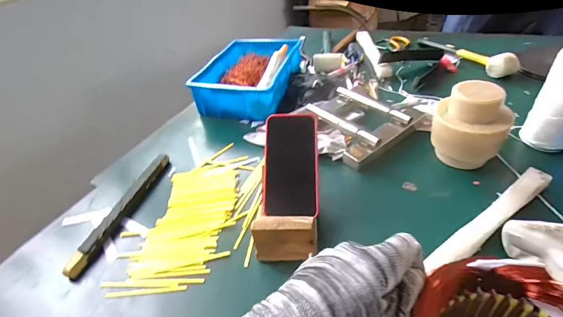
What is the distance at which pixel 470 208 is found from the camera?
0.49m

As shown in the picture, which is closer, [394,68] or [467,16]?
[394,68]

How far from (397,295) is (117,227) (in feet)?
1.54

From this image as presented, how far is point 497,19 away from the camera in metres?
1.45

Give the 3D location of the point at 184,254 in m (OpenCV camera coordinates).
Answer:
(-0.137, 0.136, 0.470)

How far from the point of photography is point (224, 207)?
21.39 inches

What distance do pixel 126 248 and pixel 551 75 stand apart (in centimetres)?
72.3

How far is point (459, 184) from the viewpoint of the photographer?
53.7cm

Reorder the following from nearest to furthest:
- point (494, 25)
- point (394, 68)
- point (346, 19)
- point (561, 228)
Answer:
point (561, 228) → point (394, 68) → point (494, 25) → point (346, 19)

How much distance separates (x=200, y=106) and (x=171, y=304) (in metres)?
0.46

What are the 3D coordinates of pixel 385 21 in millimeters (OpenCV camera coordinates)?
(654, -863, 2085)

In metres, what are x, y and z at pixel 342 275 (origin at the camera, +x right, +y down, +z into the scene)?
(0.036, 0.068, 0.193)

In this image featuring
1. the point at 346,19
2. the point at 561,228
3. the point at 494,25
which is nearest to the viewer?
the point at 561,228

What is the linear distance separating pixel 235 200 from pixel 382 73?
522 mm

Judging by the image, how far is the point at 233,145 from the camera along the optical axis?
2.276 ft

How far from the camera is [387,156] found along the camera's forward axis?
607mm

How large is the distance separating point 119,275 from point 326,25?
1.66 meters

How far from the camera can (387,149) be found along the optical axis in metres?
0.62

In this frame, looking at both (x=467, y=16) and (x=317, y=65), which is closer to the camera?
(x=317, y=65)

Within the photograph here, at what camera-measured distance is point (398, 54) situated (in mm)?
1003

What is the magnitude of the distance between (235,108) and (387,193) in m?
0.39

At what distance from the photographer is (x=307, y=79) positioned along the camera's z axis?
0.77m

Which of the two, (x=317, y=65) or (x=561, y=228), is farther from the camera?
(x=317, y=65)
